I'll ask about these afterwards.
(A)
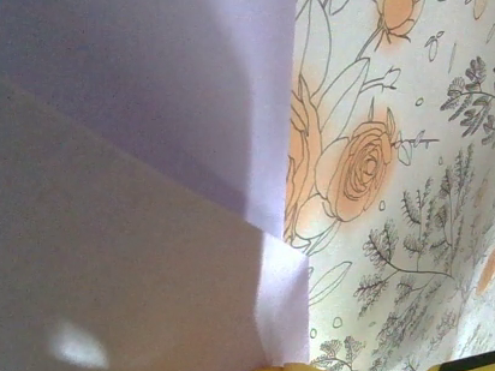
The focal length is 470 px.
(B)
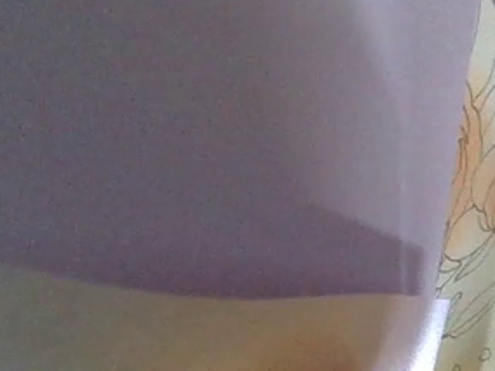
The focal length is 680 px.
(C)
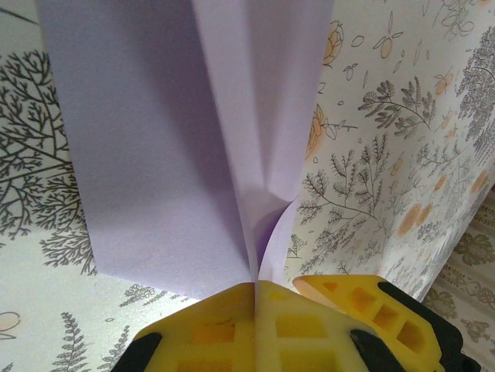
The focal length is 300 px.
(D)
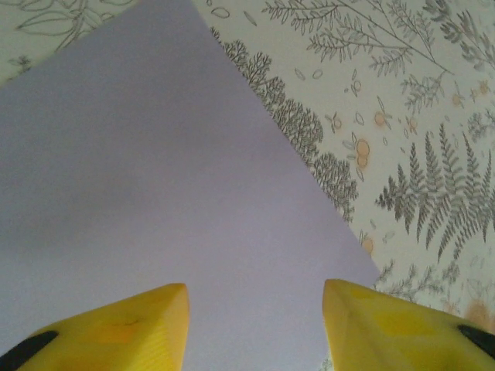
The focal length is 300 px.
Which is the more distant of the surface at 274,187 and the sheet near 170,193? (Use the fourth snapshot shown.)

the surface at 274,187

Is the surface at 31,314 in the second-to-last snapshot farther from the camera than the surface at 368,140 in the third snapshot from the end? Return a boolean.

true

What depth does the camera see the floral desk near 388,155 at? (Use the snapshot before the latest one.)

20.5 cm

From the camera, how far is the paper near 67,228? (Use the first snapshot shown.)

5.8 cm

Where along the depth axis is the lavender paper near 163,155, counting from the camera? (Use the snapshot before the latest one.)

9.6 cm

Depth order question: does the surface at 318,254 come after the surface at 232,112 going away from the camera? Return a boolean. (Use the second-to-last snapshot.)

true

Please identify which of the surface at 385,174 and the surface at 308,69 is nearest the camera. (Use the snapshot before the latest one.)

the surface at 308,69

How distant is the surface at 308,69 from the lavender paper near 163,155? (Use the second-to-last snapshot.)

6.8 cm

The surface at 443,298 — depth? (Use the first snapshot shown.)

22.4 cm

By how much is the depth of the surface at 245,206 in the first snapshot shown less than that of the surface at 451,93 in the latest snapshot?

14.2 cm

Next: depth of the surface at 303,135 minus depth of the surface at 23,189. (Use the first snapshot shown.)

3.8 cm

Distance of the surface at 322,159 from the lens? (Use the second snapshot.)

7.0 cm

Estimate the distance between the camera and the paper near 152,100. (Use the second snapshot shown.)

5.6 cm

